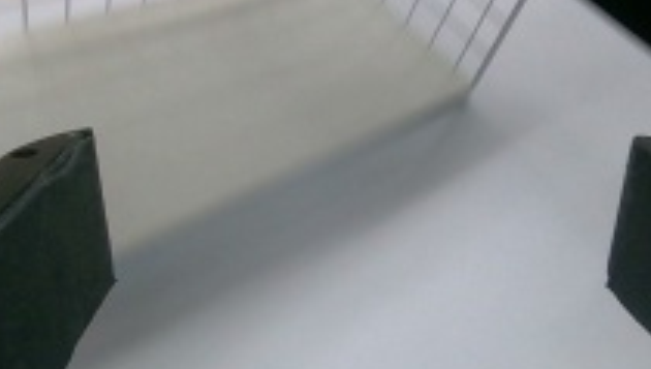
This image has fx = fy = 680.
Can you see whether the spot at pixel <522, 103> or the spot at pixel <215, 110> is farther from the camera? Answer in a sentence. The farther one is the spot at pixel <522, 103>.
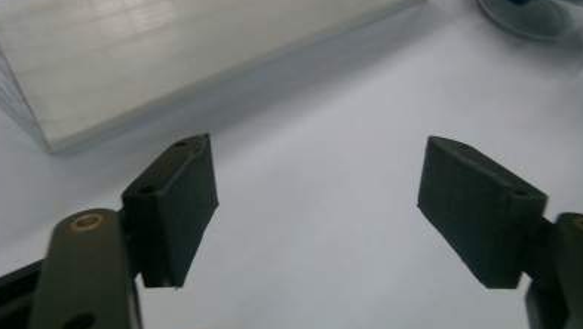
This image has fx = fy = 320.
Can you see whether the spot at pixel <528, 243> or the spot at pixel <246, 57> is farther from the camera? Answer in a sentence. The farther one is the spot at pixel <246, 57>.
